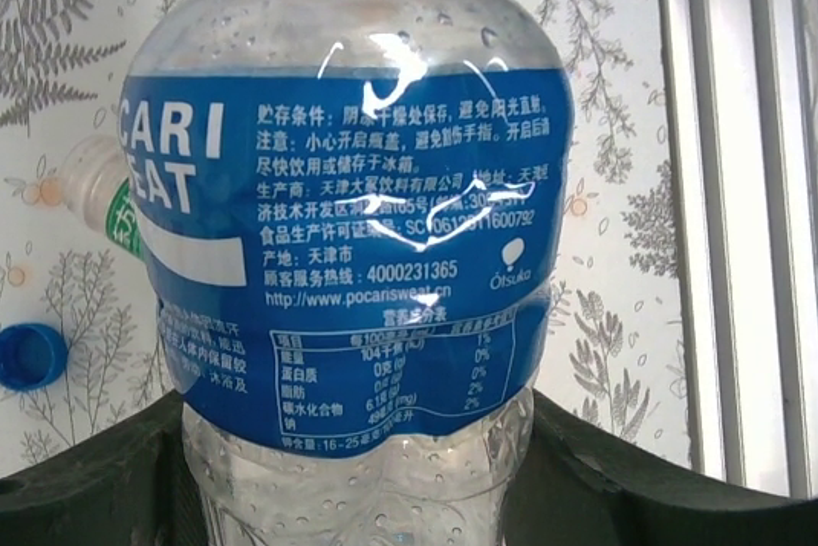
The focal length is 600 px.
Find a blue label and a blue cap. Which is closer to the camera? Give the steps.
Blue label: pixel (349, 234), depth ≈ 6.3 cm
Blue cap: pixel (26, 354), depth ≈ 27.3 cm
Comparison: 6.3 < 27.3
Answer: blue label
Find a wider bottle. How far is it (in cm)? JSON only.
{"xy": [346, 123], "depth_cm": 6.1}
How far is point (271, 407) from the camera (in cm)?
7.3
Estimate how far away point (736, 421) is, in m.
0.275
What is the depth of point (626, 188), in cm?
27.6
